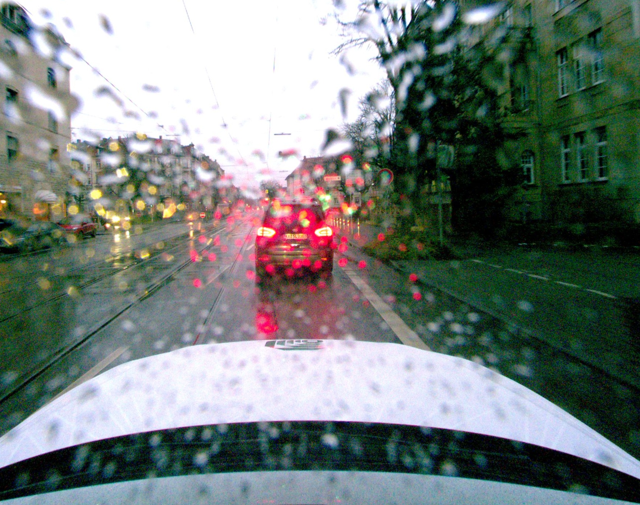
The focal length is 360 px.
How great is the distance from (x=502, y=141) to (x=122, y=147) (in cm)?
4825

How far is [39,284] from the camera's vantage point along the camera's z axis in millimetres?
7677

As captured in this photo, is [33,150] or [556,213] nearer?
[556,213]

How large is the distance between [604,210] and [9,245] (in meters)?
25.7

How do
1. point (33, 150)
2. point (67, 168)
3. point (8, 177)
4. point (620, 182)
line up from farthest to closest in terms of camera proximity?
point (67, 168), point (33, 150), point (8, 177), point (620, 182)

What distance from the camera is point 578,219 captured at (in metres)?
15.4

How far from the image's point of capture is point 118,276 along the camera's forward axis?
8.33 metres

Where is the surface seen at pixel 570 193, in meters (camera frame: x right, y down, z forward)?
(10.10, -2.47, 15.27)

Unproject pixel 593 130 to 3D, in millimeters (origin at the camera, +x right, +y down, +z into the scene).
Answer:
(11523, -5196, 15666)

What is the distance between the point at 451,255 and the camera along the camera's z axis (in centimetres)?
1035

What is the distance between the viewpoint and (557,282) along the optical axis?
23.1ft

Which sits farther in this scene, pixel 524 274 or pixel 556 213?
pixel 556 213

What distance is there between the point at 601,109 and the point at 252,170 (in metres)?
33.8

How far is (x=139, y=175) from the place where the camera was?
49.4 meters

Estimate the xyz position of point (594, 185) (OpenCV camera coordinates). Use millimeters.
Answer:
(11465, -2889, 15848)

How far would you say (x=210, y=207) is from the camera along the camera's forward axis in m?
41.9

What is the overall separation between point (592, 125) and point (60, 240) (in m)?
26.5

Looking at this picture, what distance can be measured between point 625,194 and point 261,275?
594 inches

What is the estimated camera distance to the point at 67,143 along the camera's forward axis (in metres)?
30.1

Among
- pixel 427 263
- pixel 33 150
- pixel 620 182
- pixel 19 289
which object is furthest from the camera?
pixel 33 150

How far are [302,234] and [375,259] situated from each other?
416 centimetres

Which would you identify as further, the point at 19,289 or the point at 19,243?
the point at 19,243

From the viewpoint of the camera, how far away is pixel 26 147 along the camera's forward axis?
24.6 metres
